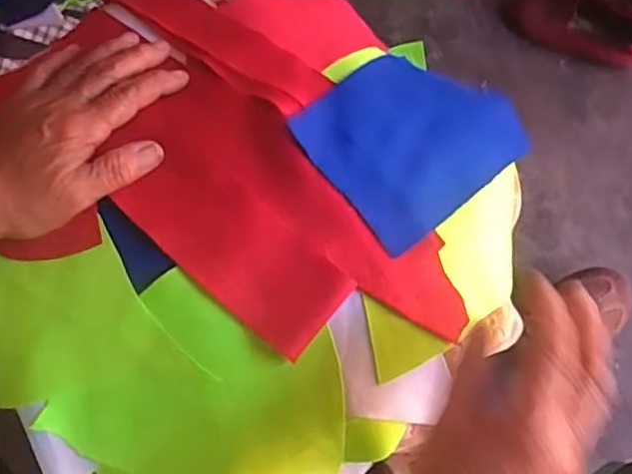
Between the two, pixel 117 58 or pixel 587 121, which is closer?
pixel 117 58

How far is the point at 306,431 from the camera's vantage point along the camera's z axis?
37.7 centimetres

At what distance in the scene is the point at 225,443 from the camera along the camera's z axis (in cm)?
37.2

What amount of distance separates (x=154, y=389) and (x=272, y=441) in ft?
0.24

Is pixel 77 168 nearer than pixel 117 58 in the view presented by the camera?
Yes

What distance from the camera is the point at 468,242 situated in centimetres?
40.8

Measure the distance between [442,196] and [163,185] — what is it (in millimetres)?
173

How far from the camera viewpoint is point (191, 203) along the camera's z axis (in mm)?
378

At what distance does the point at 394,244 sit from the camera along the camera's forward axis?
1.278ft

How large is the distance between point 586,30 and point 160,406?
35.92 inches

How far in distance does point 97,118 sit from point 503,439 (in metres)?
0.29

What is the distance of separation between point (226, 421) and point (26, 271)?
0.488ft

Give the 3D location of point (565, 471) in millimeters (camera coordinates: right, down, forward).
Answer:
(121, 114, 324)

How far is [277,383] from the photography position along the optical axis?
370 millimetres

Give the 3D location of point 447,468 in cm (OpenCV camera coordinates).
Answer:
(6.2, 10.9, 31.1)

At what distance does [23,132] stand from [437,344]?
0.905 ft

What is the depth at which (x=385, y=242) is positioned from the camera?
0.39m

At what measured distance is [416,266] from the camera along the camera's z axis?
15.40 inches

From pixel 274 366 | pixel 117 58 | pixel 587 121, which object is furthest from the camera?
pixel 587 121

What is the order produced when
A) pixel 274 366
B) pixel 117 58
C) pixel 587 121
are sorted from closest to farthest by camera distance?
pixel 274 366 → pixel 117 58 → pixel 587 121

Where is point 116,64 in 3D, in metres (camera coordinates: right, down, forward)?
(-0.128, -0.110, 0.406)

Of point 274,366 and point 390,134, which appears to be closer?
point 274,366

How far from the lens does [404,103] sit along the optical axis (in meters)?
0.43
